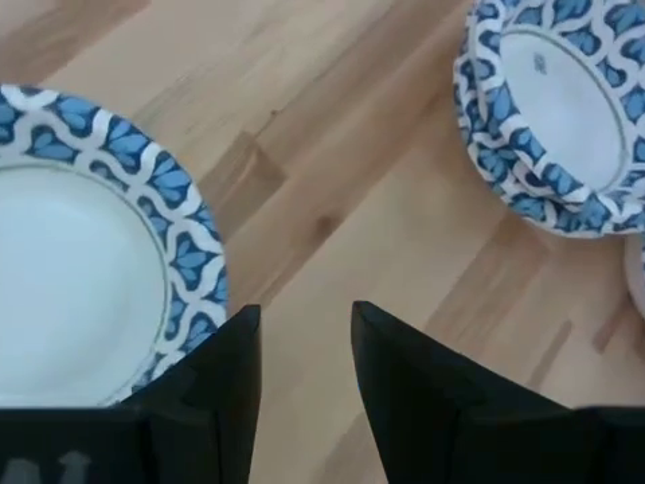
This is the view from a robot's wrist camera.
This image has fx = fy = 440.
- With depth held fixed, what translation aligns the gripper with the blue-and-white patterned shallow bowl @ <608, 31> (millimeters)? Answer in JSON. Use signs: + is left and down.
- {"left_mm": -234, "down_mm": -95}
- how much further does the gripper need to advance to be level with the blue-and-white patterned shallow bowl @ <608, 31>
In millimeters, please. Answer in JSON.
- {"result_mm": 246}
